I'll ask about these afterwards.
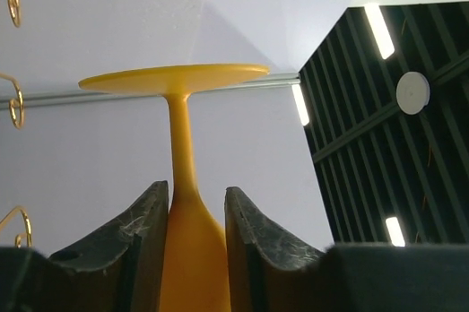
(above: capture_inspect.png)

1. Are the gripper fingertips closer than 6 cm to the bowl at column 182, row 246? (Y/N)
Y.
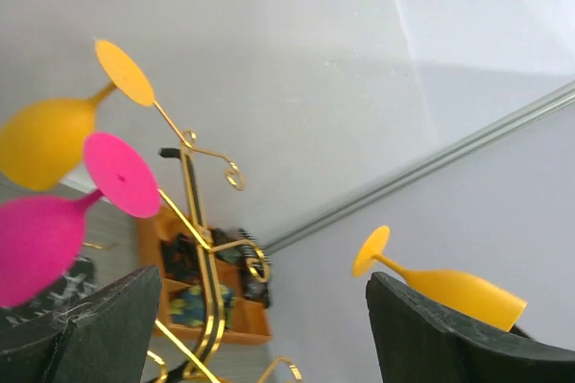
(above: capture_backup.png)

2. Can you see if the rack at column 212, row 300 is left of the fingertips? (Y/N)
Y.
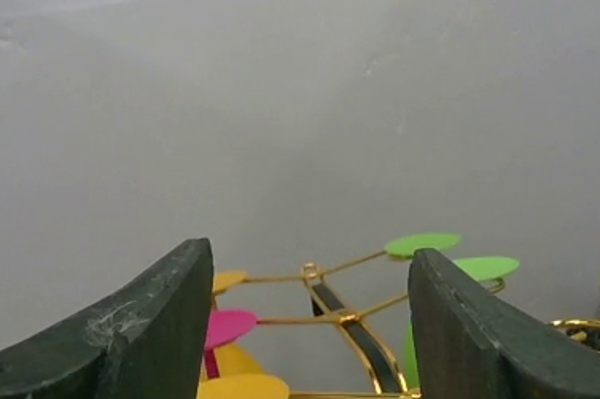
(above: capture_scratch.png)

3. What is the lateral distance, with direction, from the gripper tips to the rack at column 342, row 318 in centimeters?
1.8 cm right.
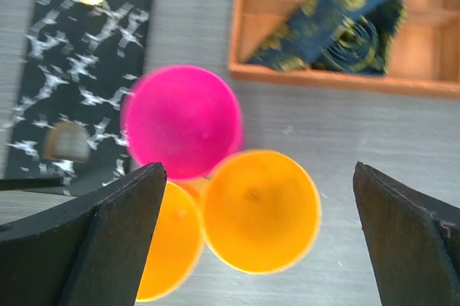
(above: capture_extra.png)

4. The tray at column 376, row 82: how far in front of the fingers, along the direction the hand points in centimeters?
18.7 cm.
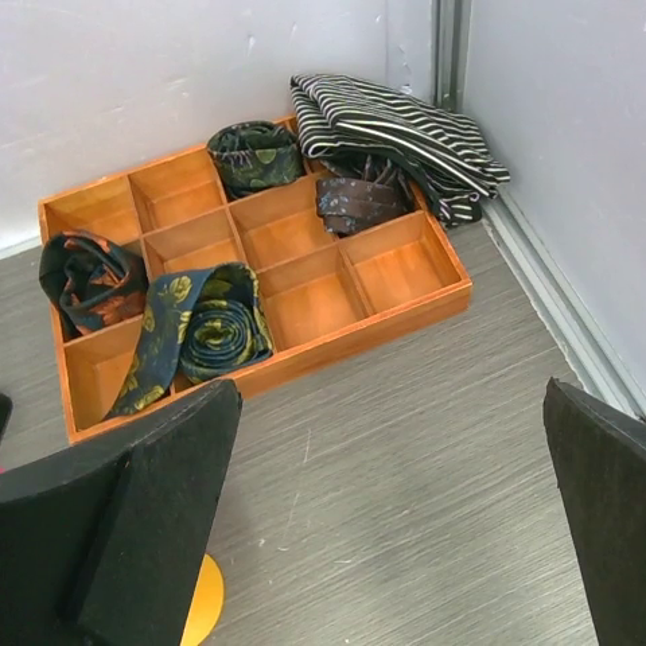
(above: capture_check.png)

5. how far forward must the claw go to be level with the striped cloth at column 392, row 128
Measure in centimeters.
35.2 cm.
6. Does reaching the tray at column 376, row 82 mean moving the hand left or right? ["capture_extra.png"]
Right.
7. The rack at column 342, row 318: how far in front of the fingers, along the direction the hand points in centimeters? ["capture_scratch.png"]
12.4 cm.
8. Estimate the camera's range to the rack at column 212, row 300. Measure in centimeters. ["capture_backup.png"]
33.6 cm.
